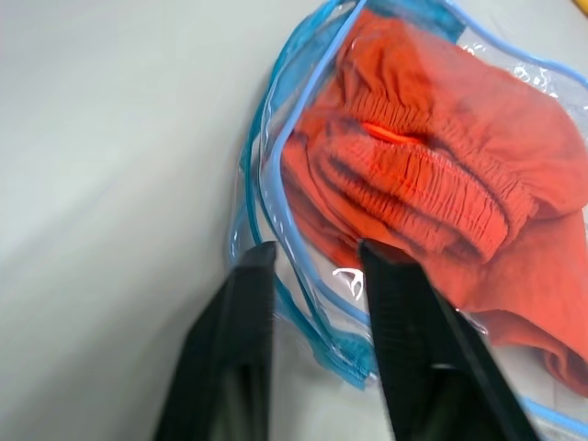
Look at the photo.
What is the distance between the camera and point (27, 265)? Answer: 11.9 centimeters
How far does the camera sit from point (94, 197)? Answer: 13.9 centimeters
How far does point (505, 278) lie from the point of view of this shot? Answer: 14.5 centimeters
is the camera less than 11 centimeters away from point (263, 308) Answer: Yes
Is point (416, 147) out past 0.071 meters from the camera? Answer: Yes
